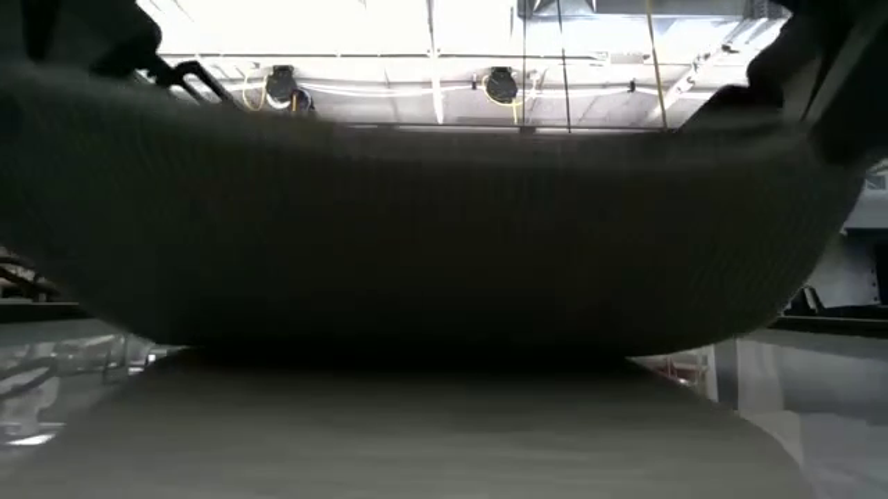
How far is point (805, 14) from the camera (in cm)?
18.5
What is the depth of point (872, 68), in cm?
12.2
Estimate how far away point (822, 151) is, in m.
0.118
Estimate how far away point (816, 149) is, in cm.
11.8
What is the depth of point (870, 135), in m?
0.118
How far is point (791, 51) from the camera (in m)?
0.161
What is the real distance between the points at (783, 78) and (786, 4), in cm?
4.7
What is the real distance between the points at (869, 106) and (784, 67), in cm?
5.3
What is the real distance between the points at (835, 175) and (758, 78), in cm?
6.2
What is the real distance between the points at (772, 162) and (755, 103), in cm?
3.2
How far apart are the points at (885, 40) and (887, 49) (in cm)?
0.3
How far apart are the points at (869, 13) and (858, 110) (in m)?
0.041
